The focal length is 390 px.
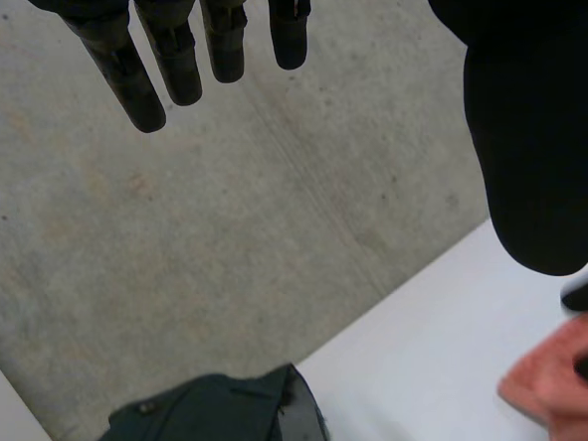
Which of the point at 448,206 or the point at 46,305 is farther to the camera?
the point at 448,206

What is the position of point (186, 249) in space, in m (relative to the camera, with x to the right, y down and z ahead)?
(-0.179, 0.049, 0.658)

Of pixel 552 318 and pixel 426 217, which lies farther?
pixel 426 217

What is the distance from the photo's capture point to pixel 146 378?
25.08 inches

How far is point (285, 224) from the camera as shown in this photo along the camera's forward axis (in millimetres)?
687

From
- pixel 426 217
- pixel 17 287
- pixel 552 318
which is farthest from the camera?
pixel 426 217

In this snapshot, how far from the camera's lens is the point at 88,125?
0.643 meters

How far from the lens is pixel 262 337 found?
670 millimetres

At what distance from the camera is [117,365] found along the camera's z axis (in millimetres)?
631

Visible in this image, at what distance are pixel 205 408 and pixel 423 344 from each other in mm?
263

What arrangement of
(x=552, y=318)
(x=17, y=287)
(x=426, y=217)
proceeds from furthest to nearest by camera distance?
(x=426, y=217), (x=17, y=287), (x=552, y=318)

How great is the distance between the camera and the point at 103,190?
2.104 ft

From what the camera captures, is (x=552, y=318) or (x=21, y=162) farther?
(x=21, y=162)

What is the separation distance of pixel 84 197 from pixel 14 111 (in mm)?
173

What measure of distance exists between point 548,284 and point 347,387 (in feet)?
0.869

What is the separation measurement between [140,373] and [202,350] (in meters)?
0.103

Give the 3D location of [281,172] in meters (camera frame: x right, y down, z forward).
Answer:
(-0.022, -0.085, 0.691)

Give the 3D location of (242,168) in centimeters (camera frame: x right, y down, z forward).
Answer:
(-8.9, -9.1, 68.0)

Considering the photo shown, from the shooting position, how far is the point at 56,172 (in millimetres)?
631

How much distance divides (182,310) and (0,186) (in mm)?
344

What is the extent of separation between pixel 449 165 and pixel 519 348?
455mm

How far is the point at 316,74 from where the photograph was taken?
2.332 feet

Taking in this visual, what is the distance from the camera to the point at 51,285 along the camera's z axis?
0.621m
